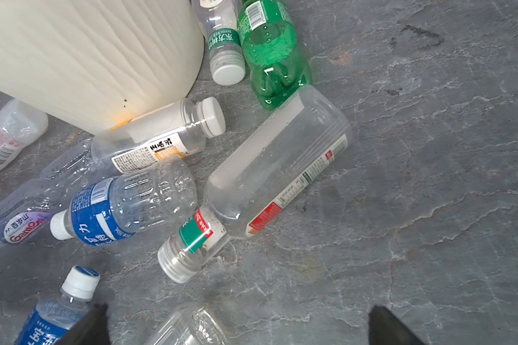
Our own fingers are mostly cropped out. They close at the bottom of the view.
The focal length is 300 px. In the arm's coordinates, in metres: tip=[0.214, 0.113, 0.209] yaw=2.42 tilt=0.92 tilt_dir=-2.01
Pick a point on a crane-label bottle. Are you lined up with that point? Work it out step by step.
Crane-label bottle: at (214, 10)
Spot straight below the gripper: (312, 302)
Gap right in the image: about -0.074 m
Gap up in the image: about 0.290 m
Image right, in the arm's axes = (cos(yaw), sin(yaw)) = (cos(2.42), sin(2.42)) = (-0.751, 0.661)
Image up, in the arm's axes = (-sin(yaw), cos(yaw)) = (-0.661, -0.751)
Move = gap right * image right + gap up * image up = -0.074 * (-0.751, 0.661) + 0.290 * (-0.661, -0.751) = (-0.136, -0.267) m
Goal = tip + move = (0.214, 0.113) + (-0.136, -0.267) = (0.078, -0.154) m
Length of the move = sqrt((-0.136)^2 + (-0.267)^2) = 0.300 m
Lined up (within 0.02 m)? 0.300 >= 0.02, so no
